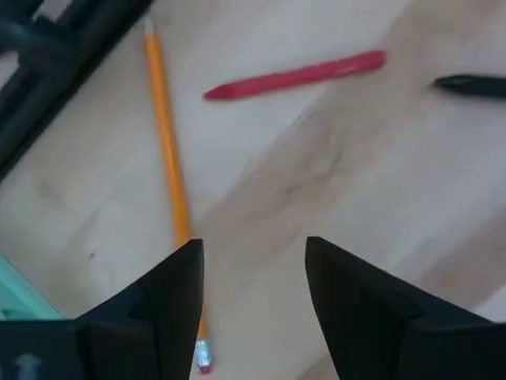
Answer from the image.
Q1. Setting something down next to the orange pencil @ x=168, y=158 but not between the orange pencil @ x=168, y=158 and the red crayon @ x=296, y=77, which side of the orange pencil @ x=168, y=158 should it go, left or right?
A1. left

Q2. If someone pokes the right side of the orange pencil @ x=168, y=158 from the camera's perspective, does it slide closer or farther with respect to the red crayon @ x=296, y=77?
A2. farther

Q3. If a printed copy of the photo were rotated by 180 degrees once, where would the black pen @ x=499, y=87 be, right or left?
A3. left

